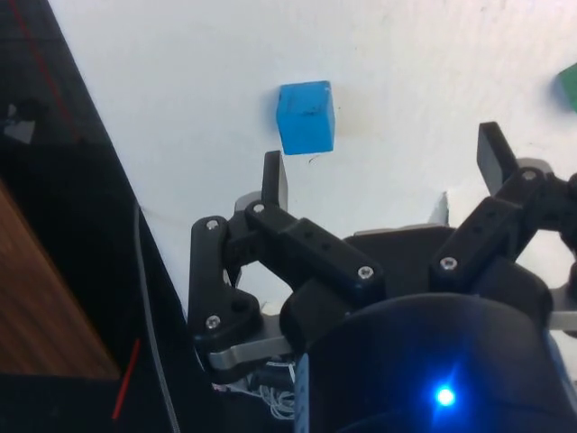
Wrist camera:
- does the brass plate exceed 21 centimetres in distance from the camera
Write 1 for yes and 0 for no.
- No brass plate in view
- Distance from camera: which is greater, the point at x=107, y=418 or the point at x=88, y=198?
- The point at x=88, y=198
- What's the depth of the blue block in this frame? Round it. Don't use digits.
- Fifty centimetres
